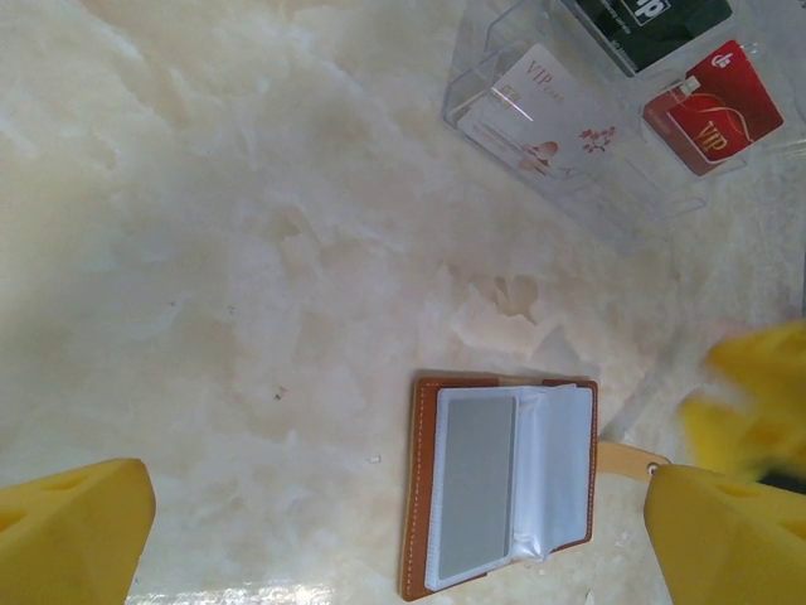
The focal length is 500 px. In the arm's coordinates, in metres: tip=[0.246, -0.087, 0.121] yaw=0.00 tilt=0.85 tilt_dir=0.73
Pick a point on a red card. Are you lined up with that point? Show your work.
Red card: pixel (720, 112)
Spot straight below the gripper: (202, 417)
Gap right in the picture ≈ 0.269 m
Gap up in the picture ≈ 0.165 m
Picture right, in the arm's axes = (cos(yaw), sin(yaw)) = (cos(0.00), sin(0.00)) = (1.000, 0.000)
Picture up, in the arm's axes = (-sin(yaw), cos(yaw)) = (0.000, 1.000)
Move = gap right × picture right + gap up × picture up = 0.269 × (1.000, 0.000) + 0.165 × (0.000, 1.000) = (0.269, 0.165) m
Target = tip + move = (0.246, -0.087) + (0.269, 0.165) = (0.515, 0.078) m
Distance to move = √(0.269² + 0.165²) = 0.316 m
Lined up (within 0.02 m)? 0.316 ≥ 0.02, so no
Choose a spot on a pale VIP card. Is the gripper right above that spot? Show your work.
Pale VIP card: pixel (542, 120)
Spot straight below the gripper: (202, 417)
Gap right in the picture ≈ 0.159 m
Gap up in the picture ≈ 0.144 m
Picture right, in the arm's axes = (cos(yaw), sin(yaw)) = (cos(0.00), sin(0.00)) = (1.000, 0.000)
Picture up, in the arm's axes = (-sin(yaw), cos(yaw)) = (0.000, 1.000)
Move = gap right × picture right + gap up × picture up = 0.159 × (1.000, 0.000) + 0.144 × (0.000, 1.000) = (0.159, 0.144) m
Target = tip + move = (0.246, -0.087) + (0.159, 0.144) = (0.405, 0.057) m
Distance to move = √(0.159² + 0.144²) = 0.215 m
Lined up (within 0.02 m)? 0.215 ≥ 0.02, so no
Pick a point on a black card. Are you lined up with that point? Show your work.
Black card: pixel (645, 30)
Spot straight below the gripper: (202, 417)
Gap right in the picture ≈ 0.193 m
Gap up in the picture ≈ 0.189 m
Picture right, in the arm's axes = (cos(yaw), sin(yaw)) = (cos(0.00), sin(0.00)) = (1.000, 0.000)
Picture up, in the arm's axes = (-sin(yaw), cos(yaw)) = (0.000, 1.000)
Move = gap right × picture right + gap up × picture up = 0.193 × (1.000, 0.000) + 0.189 × (0.000, 1.000) = (0.193, 0.189) m
Target = tip + move = (0.246, -0.087) + (0.193, 0.189) = (0.439, 0.102) m
Distance to move = √(0.193² + 0.189²) = 0.270 m
Lined up (within 0.02 m)? 0.270 ≥ 0.02, so no
